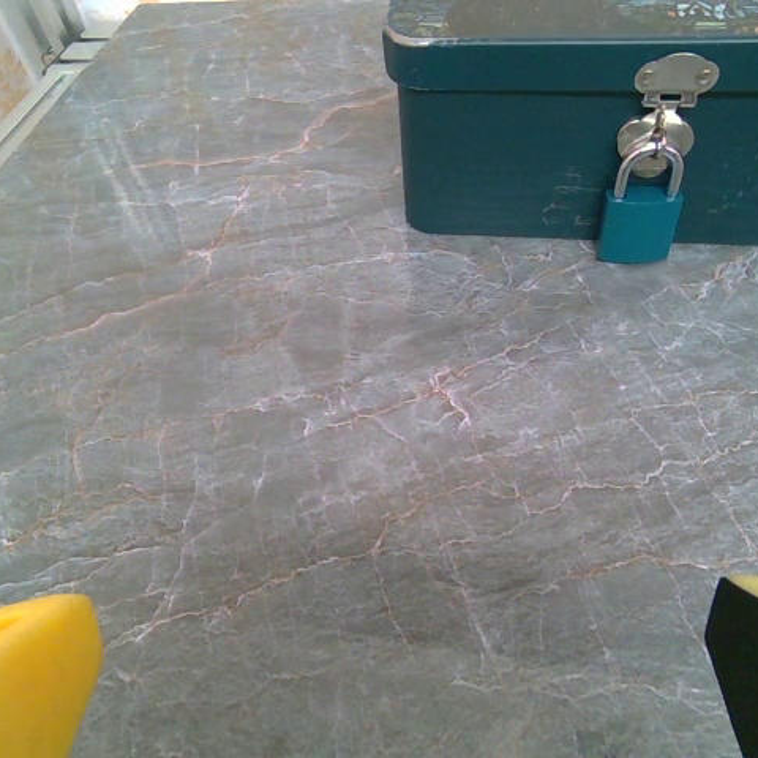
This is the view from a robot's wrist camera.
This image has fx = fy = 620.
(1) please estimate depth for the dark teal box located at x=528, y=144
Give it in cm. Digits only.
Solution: 20
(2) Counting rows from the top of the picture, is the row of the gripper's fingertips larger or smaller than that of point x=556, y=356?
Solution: larger
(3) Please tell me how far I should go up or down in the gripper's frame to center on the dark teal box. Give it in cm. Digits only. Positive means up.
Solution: 5
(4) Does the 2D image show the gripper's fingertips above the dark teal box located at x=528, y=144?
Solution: no
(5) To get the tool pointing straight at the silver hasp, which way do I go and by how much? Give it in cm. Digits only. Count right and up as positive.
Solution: [8, 7]
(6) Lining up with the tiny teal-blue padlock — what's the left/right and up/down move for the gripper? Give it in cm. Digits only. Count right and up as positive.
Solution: [8, 3]
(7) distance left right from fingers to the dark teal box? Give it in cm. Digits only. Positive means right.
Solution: 4
